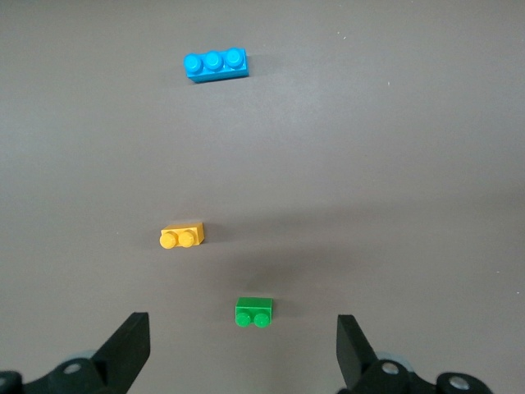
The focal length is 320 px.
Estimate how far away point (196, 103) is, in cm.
53.5
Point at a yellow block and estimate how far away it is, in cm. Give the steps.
Position in the image: (186, 235)
Edges: (160, 237), (203, 234)
Size in pixels = √((203 - 160)² + (237 - 234)²) = 43 px
Physical size ≈ 7.1 cm
Distance from the camera = focal length × physical size / size in pixels = 320 × 7.1 / 43 = 52.8 cm
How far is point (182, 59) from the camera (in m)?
0.524
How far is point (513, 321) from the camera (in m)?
0.570
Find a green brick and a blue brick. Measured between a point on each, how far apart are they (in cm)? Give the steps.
Green brick: at (252, 309), depth ≈ 54.8 cm
Blue brick: at (212, 66), depth ≈ 47.7 cm
Gap in the image plane ≈ 39.5 cm
Depth gap = 54.8 - 47.7 = 7.1 cm
Total distance = √(gap in the image plane² + depth gap²) = √(39.5² + 7.1²) = 40.1 cm
